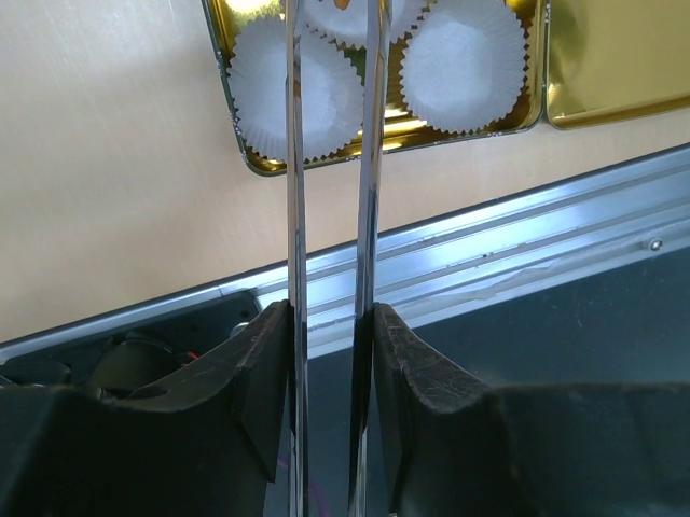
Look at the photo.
Depth to point (x=164, y=381), please. I need it in centimetres. Digits only.
Answer:
8.1
Identify the one closer to the camera: point (x=174, y=127) or point (x=273, y=499).
Answer:
point (x=174, y=127)
What distance is there between point (x=410, y=373) and point (x=141, y=397)? I need it in centimetres. Digits only.
Answer:
4.9
